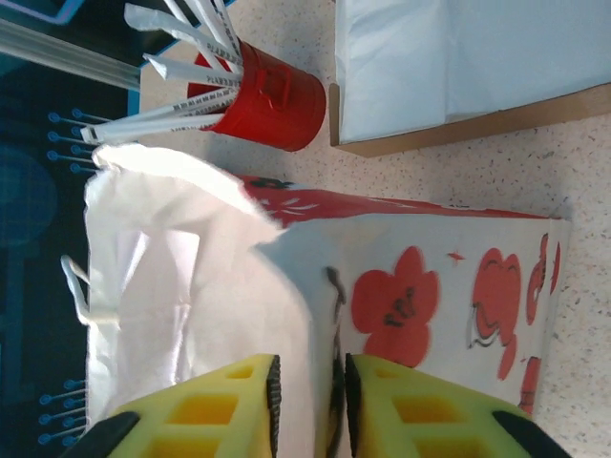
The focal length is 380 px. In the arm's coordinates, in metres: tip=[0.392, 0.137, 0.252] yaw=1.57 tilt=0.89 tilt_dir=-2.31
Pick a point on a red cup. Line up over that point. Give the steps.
Red cup: pixel (267, 100)
Where the gripper would land: (535, 300)
Gap right in the image ≈ -0.192 m
Gap up in the image ≈ 0.183 m
Image right, in the arm's axes = (cos(yaw), sin(yaw)) = (cos(1.57), sin(1.57)) = (0.001, 1.000)
Image up, in the arm's axes = (-sin(yaw), cos(yaw)) = (-1.000, 0.001)
Move = gap right × image right + gap up × image up = -0.192 × (0.001, 1.000) + 0.183 × (-1.000, 0.001) = (-0.183, -0.192) m
Goal = tip + move = (0.392, 0.137) + (-0.183, -0.192) = (0.209, -0.055) m
Length of the move = √((-0.183)² + (-0.192)²) = 0.265 m
Lined up before the move (within 0.02 m)? 0.265 ≥ 0.02, so no
